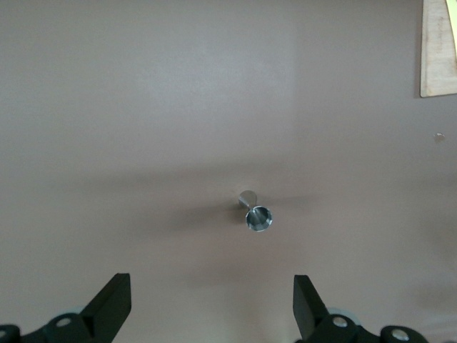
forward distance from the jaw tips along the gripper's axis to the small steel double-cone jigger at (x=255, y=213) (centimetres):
34.1
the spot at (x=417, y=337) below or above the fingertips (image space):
below
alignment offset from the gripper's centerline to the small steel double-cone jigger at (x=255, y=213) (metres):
0.054 to the right and 0.038 down
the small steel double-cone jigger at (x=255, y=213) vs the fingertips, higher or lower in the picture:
higher
